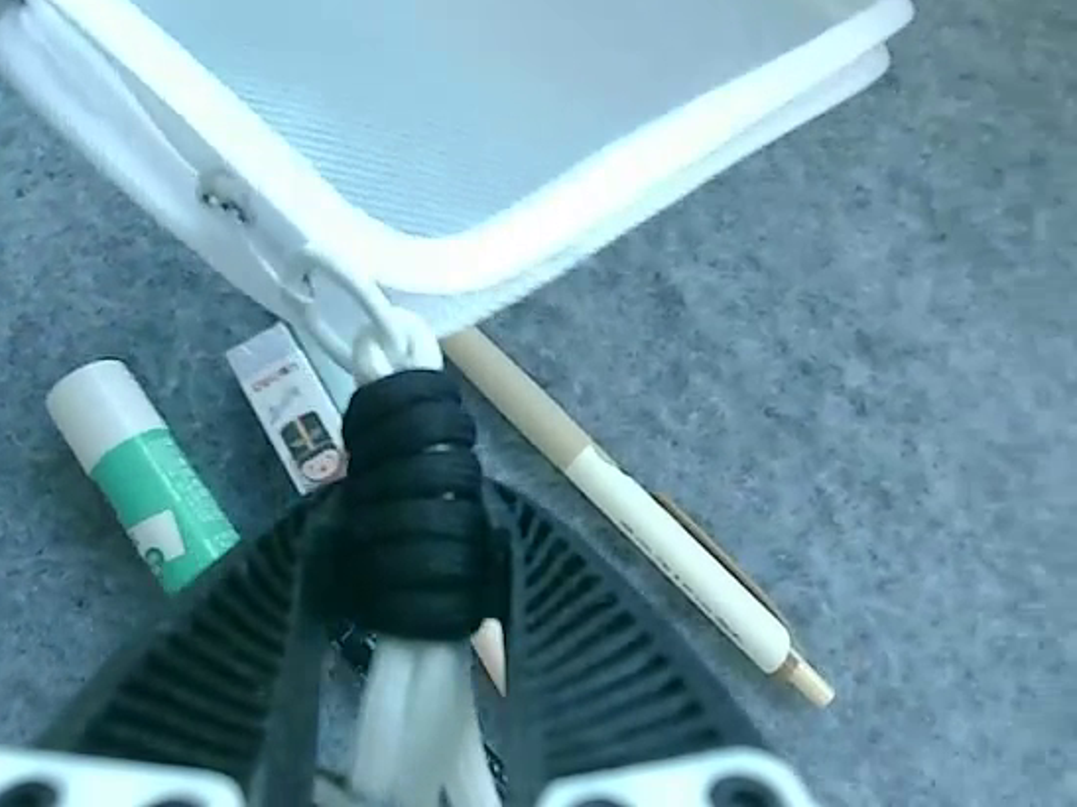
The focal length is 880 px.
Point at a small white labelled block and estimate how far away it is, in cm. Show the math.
Location: (288, 404)
Edge pixels: (263, 424), (325, 390)
Apparent size = sqrt((325 - 263)**2 + (424 - 390)**2) = 71 px
Real size ~ 1.6 cm
Depth = focal length * real size / apparent size = 880 * 1.6 / 71 = 19.8 cm
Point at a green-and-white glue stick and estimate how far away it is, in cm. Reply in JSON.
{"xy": [140, 475], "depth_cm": 19.3}
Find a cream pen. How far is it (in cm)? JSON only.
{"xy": [633, 522], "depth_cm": 20.3}
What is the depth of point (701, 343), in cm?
22.5
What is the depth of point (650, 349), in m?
0.22
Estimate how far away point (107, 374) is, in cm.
20.2
